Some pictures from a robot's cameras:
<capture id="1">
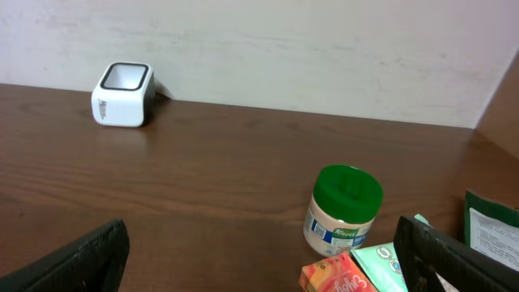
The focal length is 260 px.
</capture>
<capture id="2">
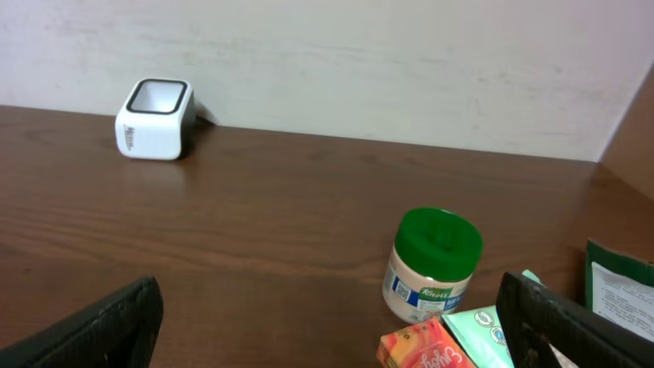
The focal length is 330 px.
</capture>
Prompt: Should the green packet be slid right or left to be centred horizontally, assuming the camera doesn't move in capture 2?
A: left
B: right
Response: A

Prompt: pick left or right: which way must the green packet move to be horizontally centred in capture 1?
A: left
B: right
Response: A

